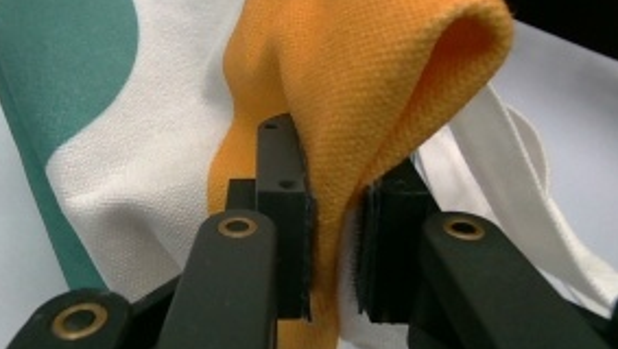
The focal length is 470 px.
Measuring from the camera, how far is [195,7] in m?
0.155

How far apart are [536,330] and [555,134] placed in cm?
27.6

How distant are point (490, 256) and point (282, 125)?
50mm

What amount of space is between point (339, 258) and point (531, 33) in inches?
14.54

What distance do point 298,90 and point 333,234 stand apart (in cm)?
2.9

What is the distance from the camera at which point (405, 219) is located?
0.270ft

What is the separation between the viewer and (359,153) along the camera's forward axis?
3.26 inches

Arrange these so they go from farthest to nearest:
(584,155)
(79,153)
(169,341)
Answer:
(584,155)
(79,153)
(169,341)

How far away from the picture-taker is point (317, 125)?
85 mm

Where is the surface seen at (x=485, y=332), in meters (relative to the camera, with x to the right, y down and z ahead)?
(0.020, 0.018, 0.058)

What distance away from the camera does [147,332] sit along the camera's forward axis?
6.7cm

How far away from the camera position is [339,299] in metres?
0.098

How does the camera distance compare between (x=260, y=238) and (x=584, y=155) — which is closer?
(x=260, y=238)

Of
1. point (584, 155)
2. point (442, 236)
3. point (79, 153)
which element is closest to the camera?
point (442, 236)

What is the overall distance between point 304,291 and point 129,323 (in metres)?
0.034

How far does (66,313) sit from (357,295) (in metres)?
0.053

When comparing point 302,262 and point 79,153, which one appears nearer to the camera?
point 302,262

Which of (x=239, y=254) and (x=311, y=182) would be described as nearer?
(x=239, y=254)

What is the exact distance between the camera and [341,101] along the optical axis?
8.0cm

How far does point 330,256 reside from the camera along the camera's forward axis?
92mm

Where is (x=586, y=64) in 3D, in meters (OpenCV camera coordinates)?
(0.209, -0.084, 0.370)

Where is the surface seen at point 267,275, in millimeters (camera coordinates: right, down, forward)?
(-6, 14, 64)

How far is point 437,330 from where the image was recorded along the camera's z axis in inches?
3.01
